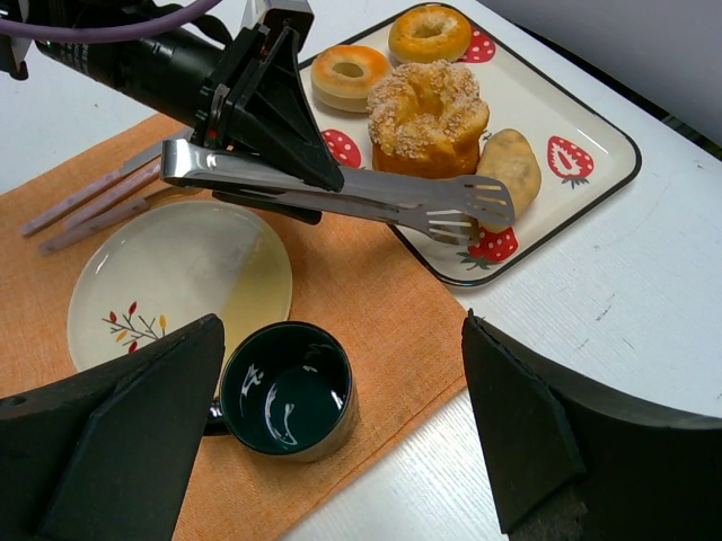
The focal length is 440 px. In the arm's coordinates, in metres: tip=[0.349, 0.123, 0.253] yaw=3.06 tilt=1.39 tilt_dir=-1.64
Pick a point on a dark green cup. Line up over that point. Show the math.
Dark green cup: pixel (287, 402)
Spot straight below the gripper: (363, 433)
Gap right in the image: about -0.061 m
Gap up in the image: about 0.023 m
Image right, in the arm's axes = (cos(yaw), sin(yaw)) = (cos(3.06), sin(3.06)) = (-0.997, 0.082)
Image up, in the arm's axes = (-sin(yaw), cos(yaw)) = (-0.082, -0.997)
Move = gap right * image right + gap up * image up = -0.061 * (-0.997, 0.082) + 0.023 * (-0.082, -0.997) = (0.059, -0.028) m
Target = tip + move = (0.349, 0.123) + (0.059, -0.028) = (0.408, 0.095) m
Length of the move = sqrt(0.059^2 + (-0.028)^2) = 0.065 m
Lined up to begin with (within 0.02 m)? 0.065 >= 0.02, so no
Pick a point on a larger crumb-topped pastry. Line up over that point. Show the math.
Larger crumb-topped pastry: pixel (426, 107)
Spot straight below the gripper: (363, 433)
Gap right in the image: about 0.062 m
Gap up in the image: about 0.294 m
Image right, in the arm's axes = (cos(yaw), sin(yaw)) = (cos(3.06), sin(3.06)) = (-0.997, 0.082)
Image up, in the arm's axes = (-sin(yaw), cos(yaw)) = (-0.082, -0.997)
Move = gap right * image right + gap up * image up = 0.062 * (-0.997, 0.082) + 0.294 * (-0.082, -0.997) = (-0.086, -0.288) m
Target = tip + move = (0.349, 0.123) + (-0.086, -0.288) = (0.263, -0.165) m
Length of the move = sqrt((-0.086)^2 + (-0.288)^2) = 0.301 m
Lined up to begin with (within 0.02 m)? 0.301 >= 0.02, so no
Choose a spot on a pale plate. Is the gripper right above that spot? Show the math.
Pale plate: pixel (192, 259)
Spot straight below the gripper: (363, 433)
Gap right in the image: about -0.166 m
Gap up in the image: about 0.159 m
Image right, in the arm's axes = (cos(yaw), sin(yaw)) = (cos(3.06), sin(3.06)) = (-0.997, 0.082)
Image up, in the arm's axes = (-sin(yaw), cos(yaw)) = (-0.082, -0.997)
Move = gap right * image right + gap up * image up = -0.166 * (-0.997, 0.082) + 0.159 * (-0.082, -0.997) = (0.152, -0.172) m
Target = tip + move = (0.349, 0.123) + (0.152, -0.172) = (0.501, -0.049) m
Length of the move = sqrt(0.152^2 + (-0.172)^2) = 0.230 m
Lined up (within 0.02 m)? 0.230 >= 0.02, so no
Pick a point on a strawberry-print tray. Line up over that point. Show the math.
Strawberry-print tray: pixel (588, 158)
Spot straight below the gripper: (363, 433)
Gap right in the image: about 0.234 m
Gap up in the image: about 0.273 m
Image right, in the arm's axes = (cos(yaw), sin(yaw)) = (cos(3.06), sin(3.06)) = (-0.997, 0.082)
Image up, in the arm's axes = (-sin(yaw), cos(yaw)) = (-0.082, -0.997)
Move = gap right * image right + gap up * image up = 0.234 * (-0.997, 0.082) + 0.273 * (-0.082, -0.997) = (-0.256, -0.253) m
Target = tip + move = (0.349, 0.123) + (-0.256, -0.253) = (0.093, -0.130) m
Length of the move = sqrt((-0.256)^2 + (-0.253)^2) = 0.360 m
Lined up to begin with (within 0.02 m)? 0.360 >= 0.02, so no
